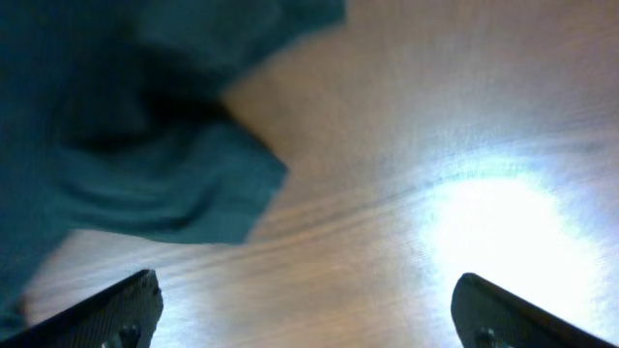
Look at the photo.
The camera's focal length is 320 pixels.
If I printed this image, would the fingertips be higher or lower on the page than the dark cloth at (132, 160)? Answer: lower
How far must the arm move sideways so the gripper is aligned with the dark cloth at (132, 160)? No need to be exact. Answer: 11 cm to the left
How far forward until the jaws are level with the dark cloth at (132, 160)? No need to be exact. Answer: 11 cm
